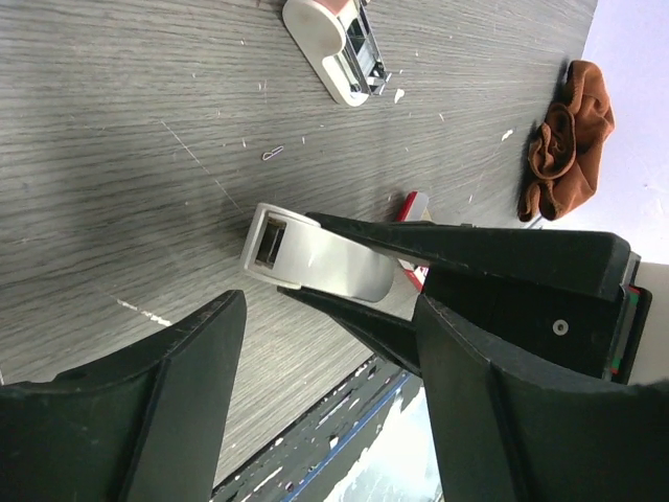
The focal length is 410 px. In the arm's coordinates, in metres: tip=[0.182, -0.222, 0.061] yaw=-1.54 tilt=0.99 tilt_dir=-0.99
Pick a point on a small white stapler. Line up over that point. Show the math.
Small white stapler: at (330, 30)
Going straight down, the gripper lands at: (311, 292)
Error right in the image ≈ 0.030 m
Error up in the image ≈ 0.090 m
Image right, in the arm's axes = (cos(yaw), sin(yaw)) = (cos(-1.54), sin(-1.54)) = (0.031, -1.000)
Image up, in the arm's axes = (-sin(yaw), cos(yaw)) = (1.000, 0.031)
Move = error right × image right + error up × image up = 0.030 × (0.031, -1.000) + 0.090 × (1.000, 0.031) = (0.091, -0.027) m
Goal = tip + move = (0.182, -0.222) + (0.091, -0.027) = (0.273, -0.249) m
Distance to move = √(0.091² + (-0.027)²) = 0.095 m
Lined up before the move (within 0.02 m)? 0.095 ≥ 0.02, so no
